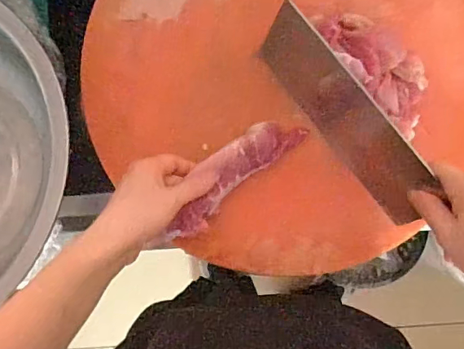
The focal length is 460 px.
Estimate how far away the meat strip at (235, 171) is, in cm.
45.7
